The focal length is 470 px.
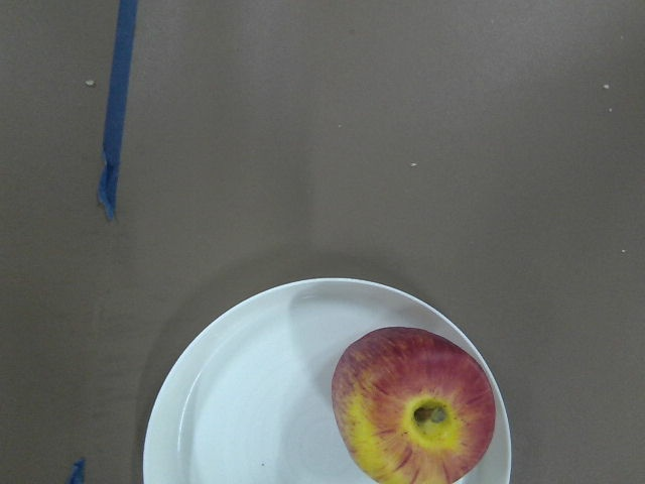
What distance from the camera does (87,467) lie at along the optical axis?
0.257 m

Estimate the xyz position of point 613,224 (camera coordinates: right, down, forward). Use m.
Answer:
(0.165, -0.011, 0.265)

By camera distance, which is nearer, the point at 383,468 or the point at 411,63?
the point at 383,468

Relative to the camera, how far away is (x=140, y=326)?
0.840 ft

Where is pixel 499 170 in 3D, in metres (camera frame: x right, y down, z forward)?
(0.099, -0.041, 0.262)

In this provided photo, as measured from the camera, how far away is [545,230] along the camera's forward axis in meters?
0.264

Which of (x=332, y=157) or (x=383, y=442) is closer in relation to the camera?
(x=383, y=442)

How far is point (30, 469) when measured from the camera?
255mm

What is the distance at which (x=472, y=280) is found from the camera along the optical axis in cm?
26.2

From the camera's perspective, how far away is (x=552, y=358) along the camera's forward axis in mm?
265

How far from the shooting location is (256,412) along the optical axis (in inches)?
9.90

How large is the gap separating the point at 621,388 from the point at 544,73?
0.606 ft

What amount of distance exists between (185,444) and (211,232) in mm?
113

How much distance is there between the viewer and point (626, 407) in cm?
26.7

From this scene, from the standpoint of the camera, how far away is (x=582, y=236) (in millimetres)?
265

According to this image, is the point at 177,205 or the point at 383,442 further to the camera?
the point at 177,205

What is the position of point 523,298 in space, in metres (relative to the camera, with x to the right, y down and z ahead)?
(0.113, 0.031, 0.264)

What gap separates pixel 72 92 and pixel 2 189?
6.4 cm

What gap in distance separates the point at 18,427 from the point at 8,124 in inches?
6.48

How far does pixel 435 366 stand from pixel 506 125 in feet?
0.475

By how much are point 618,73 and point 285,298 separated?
0.741 feet
